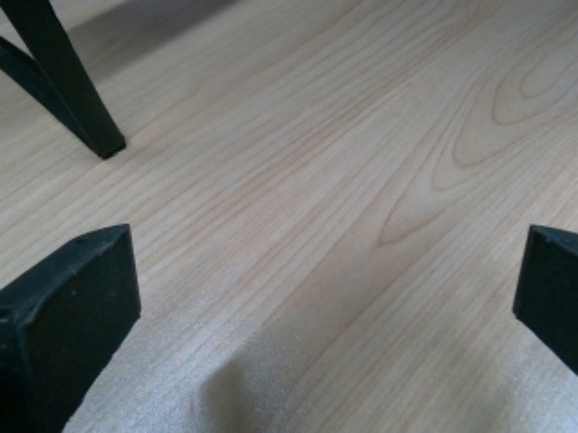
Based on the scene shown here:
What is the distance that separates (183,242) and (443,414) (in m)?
0.124

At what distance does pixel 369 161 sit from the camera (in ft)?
0.654

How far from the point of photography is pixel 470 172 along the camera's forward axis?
0.188 m

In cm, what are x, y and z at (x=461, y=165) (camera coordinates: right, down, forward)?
(8.4, -2.5, 19.2)

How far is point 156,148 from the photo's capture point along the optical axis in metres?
0.222

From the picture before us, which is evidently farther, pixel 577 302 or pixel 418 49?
pixel 418 49

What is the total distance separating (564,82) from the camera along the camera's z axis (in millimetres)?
221

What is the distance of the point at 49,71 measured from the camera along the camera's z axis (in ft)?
0.589

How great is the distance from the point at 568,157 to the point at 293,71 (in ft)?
0.530

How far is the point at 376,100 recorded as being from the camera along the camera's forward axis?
0.228 metres

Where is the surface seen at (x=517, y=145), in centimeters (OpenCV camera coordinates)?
(11.4, -3.6, 19.6)

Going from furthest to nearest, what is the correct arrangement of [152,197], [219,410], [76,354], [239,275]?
1. [152,197]
2. [239,275]
3. [219,410]
4. [76,354]

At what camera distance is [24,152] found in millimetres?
234

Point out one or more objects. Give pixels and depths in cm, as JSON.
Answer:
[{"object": "black shelf leg", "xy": [73, 100], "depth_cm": 19.3}]

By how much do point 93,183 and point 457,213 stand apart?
18.5cm

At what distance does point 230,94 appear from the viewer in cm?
24.7

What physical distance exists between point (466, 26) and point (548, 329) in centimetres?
24.5

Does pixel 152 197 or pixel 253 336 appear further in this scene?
pixel 152 197
